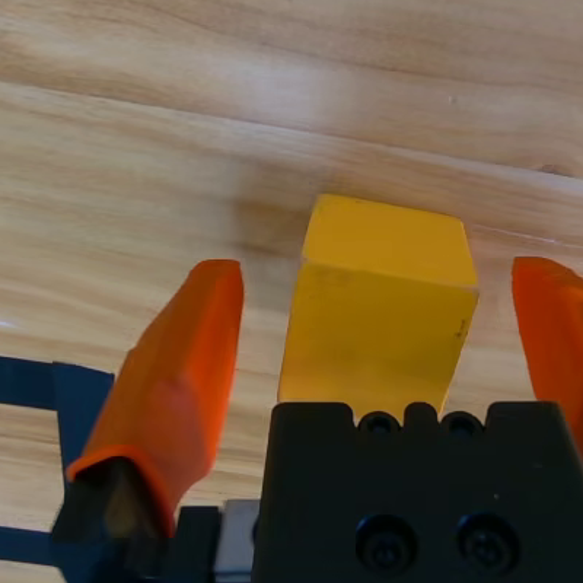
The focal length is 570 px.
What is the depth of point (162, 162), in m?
0.149
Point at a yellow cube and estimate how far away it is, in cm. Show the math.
Location: (386, 293)
Opposite edges: (295, 295), (467, 327)
Apparent size = sqrt((467 - 295)**2 + (327 - 295)**2) = 175 px
Real size ~ 3.6 cm
Depth = focal length * real size / apparent size = 570 * 3.6 / 175 = 11.7 cm
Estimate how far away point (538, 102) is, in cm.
13.9
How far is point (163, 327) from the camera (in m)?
0.110
